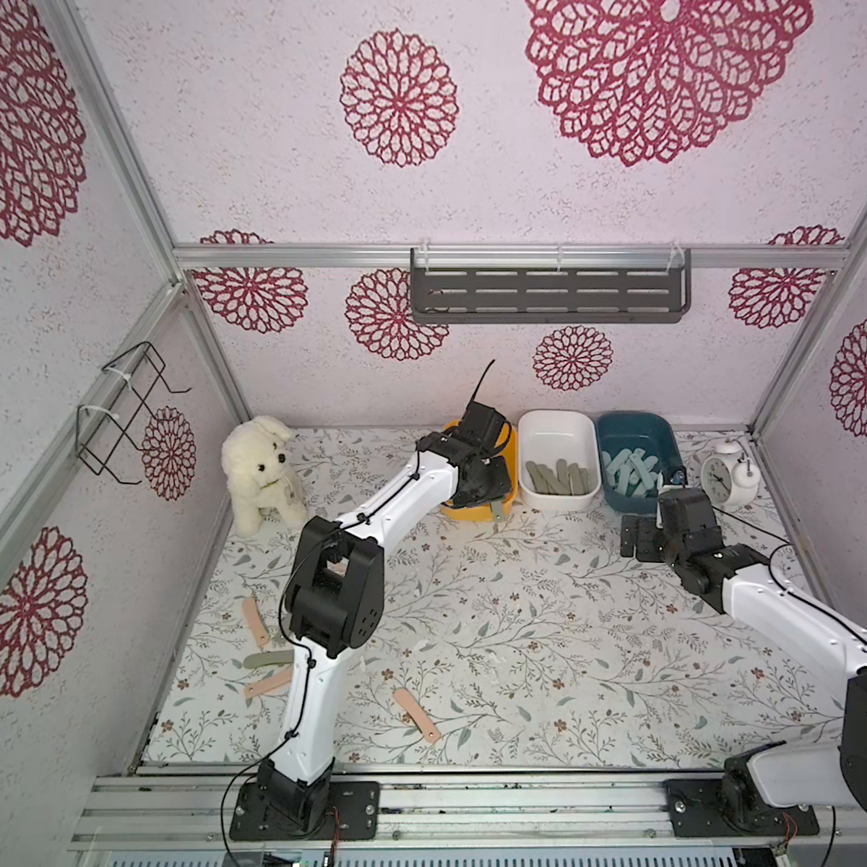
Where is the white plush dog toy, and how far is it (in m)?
(262, 486), 0.966 m
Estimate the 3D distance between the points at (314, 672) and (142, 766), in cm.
46.1
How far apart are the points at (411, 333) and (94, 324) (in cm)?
52.8
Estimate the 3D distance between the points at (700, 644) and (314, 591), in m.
0.67
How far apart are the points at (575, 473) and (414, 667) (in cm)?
51.8
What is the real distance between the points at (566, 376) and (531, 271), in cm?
27.0
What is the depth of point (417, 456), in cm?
67.5
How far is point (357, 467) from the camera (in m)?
1.17
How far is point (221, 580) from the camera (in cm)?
99.6
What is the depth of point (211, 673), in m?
0.88
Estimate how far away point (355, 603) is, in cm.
55.4
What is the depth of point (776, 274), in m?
1.00
